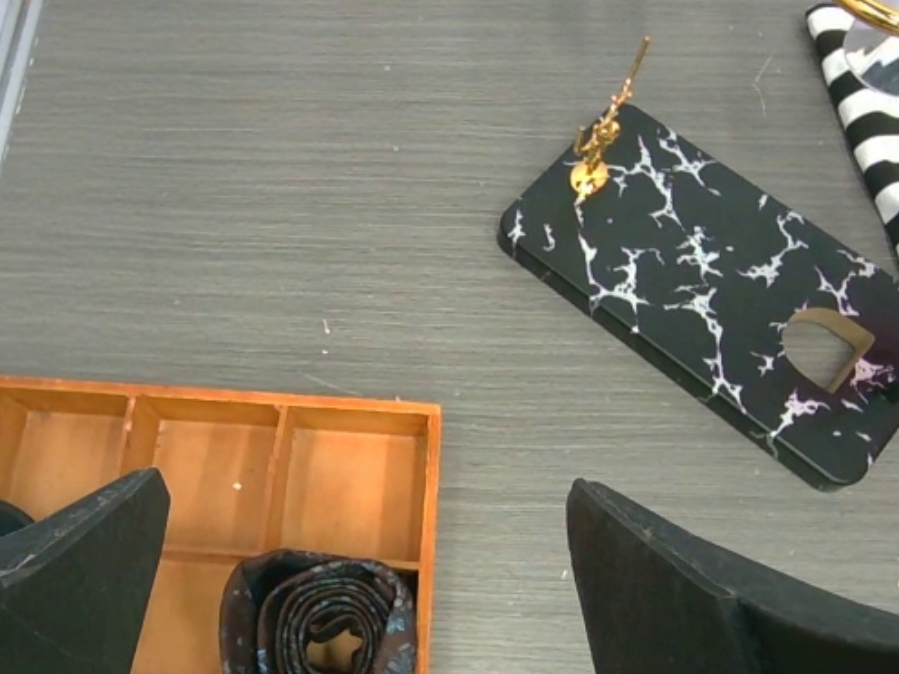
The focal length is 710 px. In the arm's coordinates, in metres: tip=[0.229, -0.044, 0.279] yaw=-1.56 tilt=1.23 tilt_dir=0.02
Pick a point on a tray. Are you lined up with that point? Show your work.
Tray: at (243, 442)
Spot straight below the gripper: (382, 592)
Offset right in the picture: about -0.084 m
Offset up in the picture: about 0.093 m
Picture right, in the arm's axes = (cos(yaw), sin(yaw)) = (cos(-1.56), sin(-1.56)) = (0.011, -1.000)
Picture up, in the arm's axes = (-sin(yaw), cos(yaw)) = (1.000, 0.011)
Move = offset right * picture right + offset up * picture up = -0.084 * (0.011, -1.000) + 0.093 * (1.000, 0.011) = (0.092, 0.085) m
New position = tip + move = (0.229, -0.044) + (0.092, 0.085) = (0.321, 0.041) m
Length of the move = sqrt(0.092^2 + 0.085^2) = 0.125 m
Lined up (within 0.02 m)? 0.125 >= 0.02, so no
